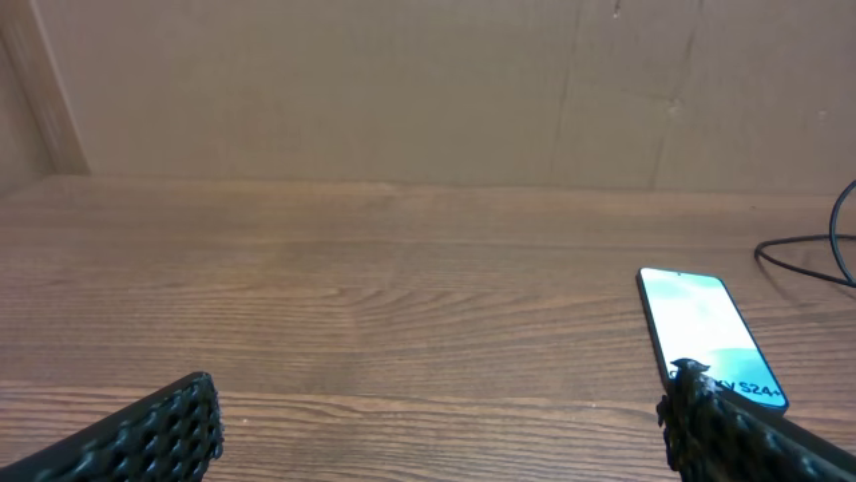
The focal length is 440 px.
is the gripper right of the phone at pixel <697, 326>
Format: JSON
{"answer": false}
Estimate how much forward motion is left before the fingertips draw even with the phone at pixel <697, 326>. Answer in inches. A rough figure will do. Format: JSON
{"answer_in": 8}
